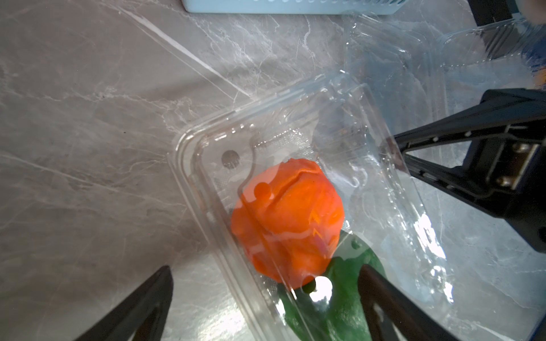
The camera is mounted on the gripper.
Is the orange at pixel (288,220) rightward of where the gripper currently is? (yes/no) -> yes
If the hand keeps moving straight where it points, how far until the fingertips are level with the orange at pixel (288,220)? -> 2.2 centimetres
